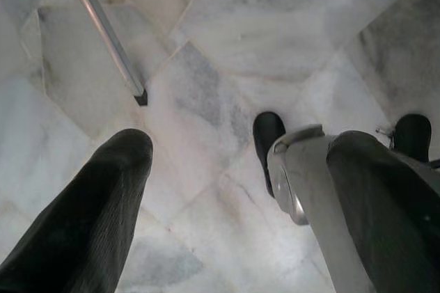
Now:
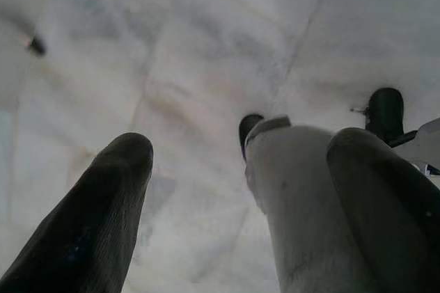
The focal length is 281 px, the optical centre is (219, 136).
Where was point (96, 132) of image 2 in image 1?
[157, 193]
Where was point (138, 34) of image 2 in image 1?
[237, 133]
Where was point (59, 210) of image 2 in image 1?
on the gripper
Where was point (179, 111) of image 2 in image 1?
[240, 212]
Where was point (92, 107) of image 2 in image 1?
[165, 171]
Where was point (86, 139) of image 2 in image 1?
[145, 194]
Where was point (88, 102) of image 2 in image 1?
[162, 165]
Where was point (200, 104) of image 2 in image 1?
[260, 215]
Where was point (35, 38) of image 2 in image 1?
[143, 94]
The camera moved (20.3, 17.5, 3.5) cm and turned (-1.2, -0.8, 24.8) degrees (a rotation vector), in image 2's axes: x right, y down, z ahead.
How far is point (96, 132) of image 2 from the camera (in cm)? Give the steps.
Same point in image 1: (157, 193)
Lens distortion: small
With the camera's turn undone = (157, 193) rotated by (1.2, 0.8, -24.8) degrees = (189, 207)
Shift in x = 189 − 96 = 93 px
Pixels from centre = 189 − 219 = -30 px
Depth = (focal length × move right − pixels from centre × move ahead) / shift = (281 × 20.3 − (-30) × 3.5) / 93 = (5704.3 − (-105)) / 93 = 5809.3 / 93 = 62.5 cm
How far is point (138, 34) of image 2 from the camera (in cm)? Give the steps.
Same point in image 1: (237, 133)
Lens distortion: small
With the camera's turn undone = (237, 133) rotated by (1.2, 0.8, -24.8) degrees = (237, 119)
Shift in x = 237 − 138 = 99 px
Pixels from centre = 237 − 219 = 18 px
Depth = (focal length × move right − pixels from centre × move ahead) / shift = (281 × 20.3 − 18 × 3.5) / 99 = (5704.3 − 63) / 99 = 5641.3 / 99 = 57.0 cm
